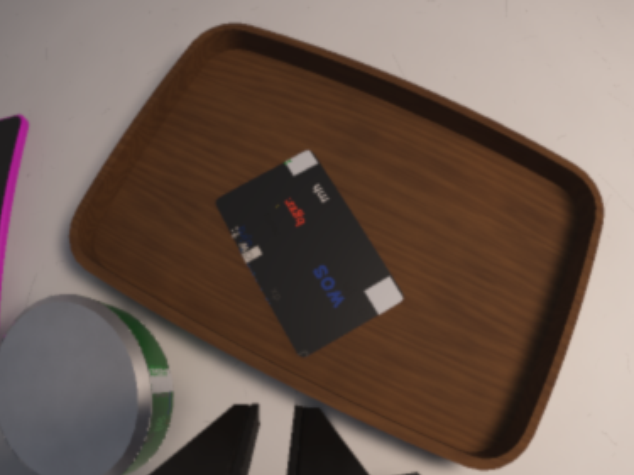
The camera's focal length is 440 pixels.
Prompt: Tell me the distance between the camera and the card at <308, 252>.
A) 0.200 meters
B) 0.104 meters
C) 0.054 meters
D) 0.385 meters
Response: A

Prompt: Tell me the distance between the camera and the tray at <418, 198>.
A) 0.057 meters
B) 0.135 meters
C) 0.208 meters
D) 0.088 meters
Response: C

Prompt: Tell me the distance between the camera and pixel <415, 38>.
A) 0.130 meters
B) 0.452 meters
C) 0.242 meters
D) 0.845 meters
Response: C

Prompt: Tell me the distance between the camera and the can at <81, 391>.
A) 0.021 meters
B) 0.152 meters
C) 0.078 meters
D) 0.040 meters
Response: B

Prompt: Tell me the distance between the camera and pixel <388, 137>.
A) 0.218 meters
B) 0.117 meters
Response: A

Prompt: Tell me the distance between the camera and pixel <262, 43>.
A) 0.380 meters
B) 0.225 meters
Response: B

